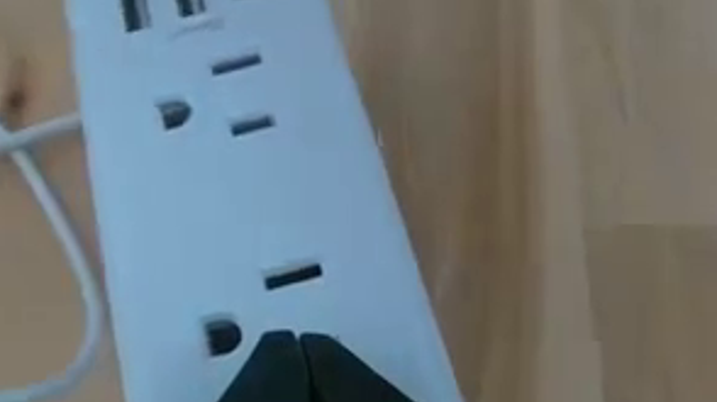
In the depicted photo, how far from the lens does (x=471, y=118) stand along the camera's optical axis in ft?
0.559

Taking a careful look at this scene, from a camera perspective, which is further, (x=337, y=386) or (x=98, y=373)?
(x=98, y=373)

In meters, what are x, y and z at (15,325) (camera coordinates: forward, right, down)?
(0.150, -0.069, 0.025)

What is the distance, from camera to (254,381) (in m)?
0.087

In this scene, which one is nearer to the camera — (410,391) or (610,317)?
(410,391)

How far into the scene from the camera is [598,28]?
18.0cm

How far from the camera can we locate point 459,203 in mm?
159

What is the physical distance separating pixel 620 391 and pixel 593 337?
0.033ft

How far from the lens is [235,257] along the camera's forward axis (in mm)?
113

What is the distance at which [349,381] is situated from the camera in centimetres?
8.9

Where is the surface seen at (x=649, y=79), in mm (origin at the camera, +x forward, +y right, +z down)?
(173, 58, -24)

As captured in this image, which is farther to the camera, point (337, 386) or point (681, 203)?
point (681, 203)

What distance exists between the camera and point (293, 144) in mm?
120

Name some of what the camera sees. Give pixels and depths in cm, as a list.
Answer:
- white power strip (259, 235): 11.4 cm

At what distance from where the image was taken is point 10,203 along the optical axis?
0.165m

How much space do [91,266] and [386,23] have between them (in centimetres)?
8.6
